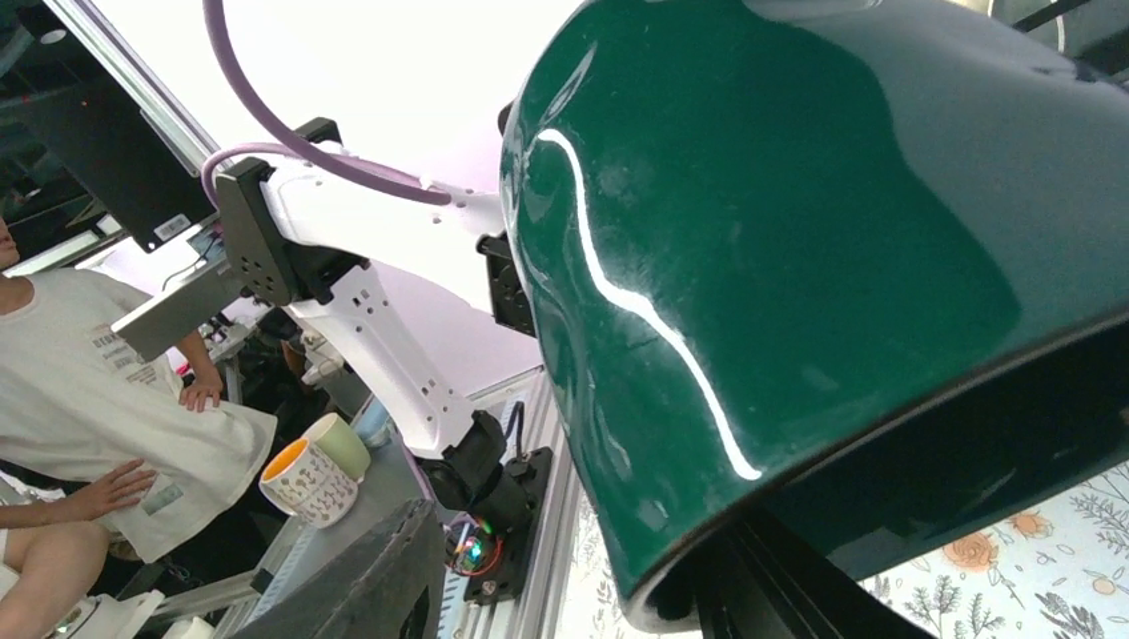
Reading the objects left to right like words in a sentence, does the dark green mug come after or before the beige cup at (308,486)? after
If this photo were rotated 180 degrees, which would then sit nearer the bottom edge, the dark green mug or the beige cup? the dark green mug
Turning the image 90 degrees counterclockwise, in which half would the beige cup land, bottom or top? bottom
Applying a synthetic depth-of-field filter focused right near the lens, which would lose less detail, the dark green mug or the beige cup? the dark green mug
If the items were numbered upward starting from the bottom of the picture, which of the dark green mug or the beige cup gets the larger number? the dark green mug
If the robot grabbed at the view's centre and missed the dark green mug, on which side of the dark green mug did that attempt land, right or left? left
